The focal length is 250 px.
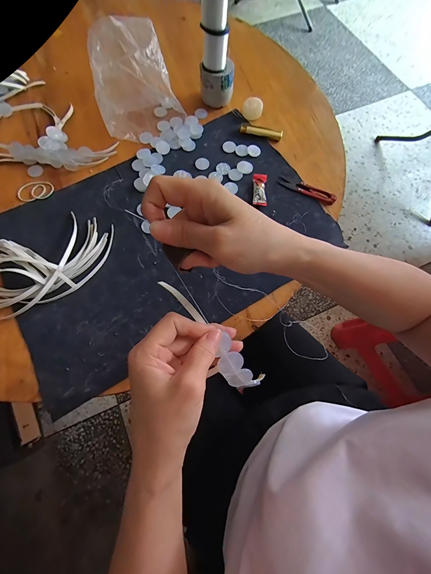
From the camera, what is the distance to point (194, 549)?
354 mm

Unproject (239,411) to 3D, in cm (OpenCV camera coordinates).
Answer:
(3.8, 20.0, 40.4)

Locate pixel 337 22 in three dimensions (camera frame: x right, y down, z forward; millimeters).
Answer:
(775, -1687, 1608)

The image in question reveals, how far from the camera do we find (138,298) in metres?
0.38

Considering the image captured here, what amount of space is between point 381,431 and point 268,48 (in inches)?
30.35

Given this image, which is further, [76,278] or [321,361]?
[321,361]

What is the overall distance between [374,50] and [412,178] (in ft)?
3.12

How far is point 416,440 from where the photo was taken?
0.20 meters

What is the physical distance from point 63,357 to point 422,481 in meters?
0.40

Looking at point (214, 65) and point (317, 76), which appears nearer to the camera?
point (214, 65)

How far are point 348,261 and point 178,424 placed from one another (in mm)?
196

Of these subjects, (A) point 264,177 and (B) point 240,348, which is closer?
(B) point 240,348

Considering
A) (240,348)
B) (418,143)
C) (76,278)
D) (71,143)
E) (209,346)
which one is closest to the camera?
(209,346)

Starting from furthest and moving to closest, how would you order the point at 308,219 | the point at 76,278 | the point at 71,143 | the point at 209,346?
the point at 71,143
the point at 308,219
the point at 76,278
the point at 209,346

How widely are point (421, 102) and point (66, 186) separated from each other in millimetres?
2034

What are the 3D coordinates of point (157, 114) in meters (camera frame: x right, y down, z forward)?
(-0.115, -0.341, 0.499)

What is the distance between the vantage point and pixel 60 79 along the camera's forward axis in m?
0.53

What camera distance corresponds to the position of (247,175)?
457 millimetres

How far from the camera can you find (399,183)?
1352mm

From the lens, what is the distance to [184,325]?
0.686 ft

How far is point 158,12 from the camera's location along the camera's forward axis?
0.64m

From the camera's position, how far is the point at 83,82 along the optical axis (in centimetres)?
52.9

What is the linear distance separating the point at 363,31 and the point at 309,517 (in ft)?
7.93
